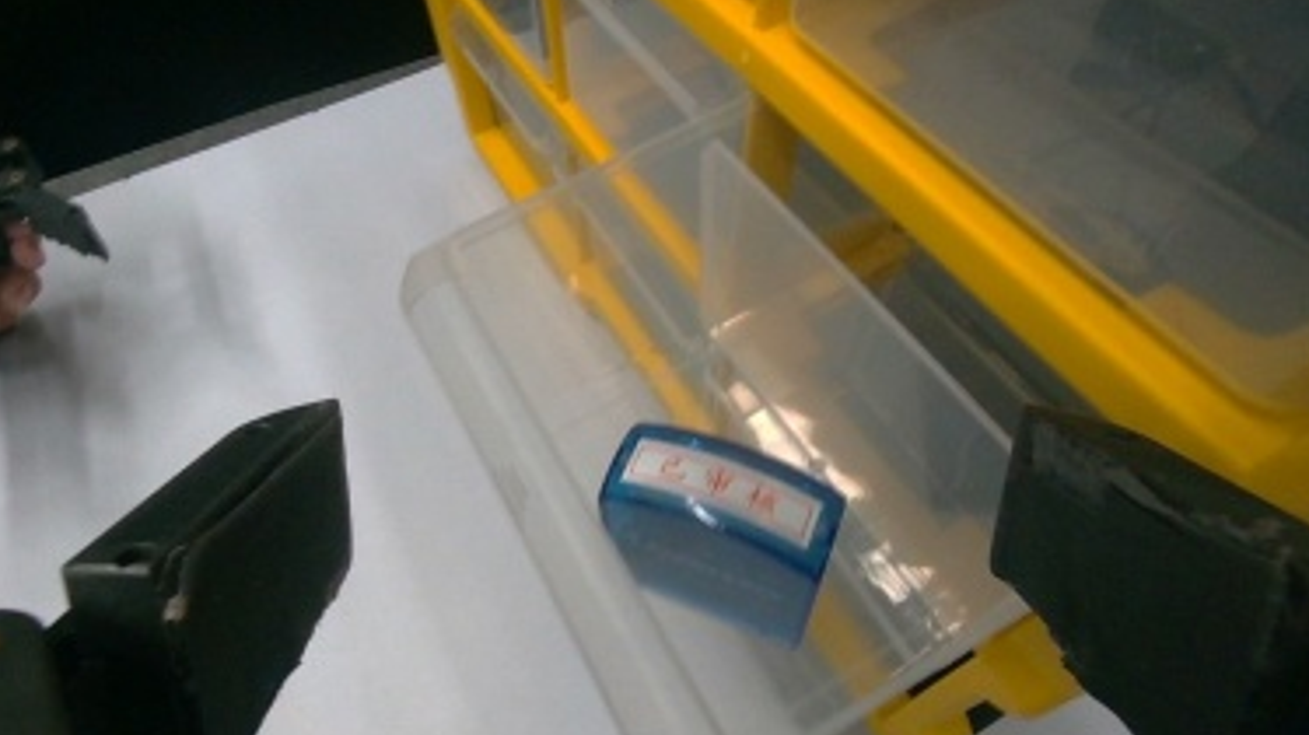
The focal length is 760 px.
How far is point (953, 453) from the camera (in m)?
0.145
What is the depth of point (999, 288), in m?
0.130
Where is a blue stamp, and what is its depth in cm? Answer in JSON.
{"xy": [719, 533], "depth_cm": 14.5}
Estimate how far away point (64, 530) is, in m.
0.357
